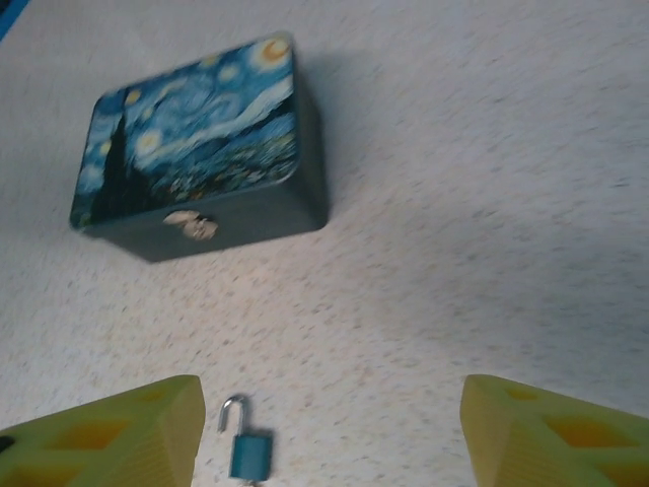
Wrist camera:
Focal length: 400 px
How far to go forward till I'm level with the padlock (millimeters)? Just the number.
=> 95
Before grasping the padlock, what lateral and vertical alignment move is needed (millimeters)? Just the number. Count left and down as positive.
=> [48, 147]
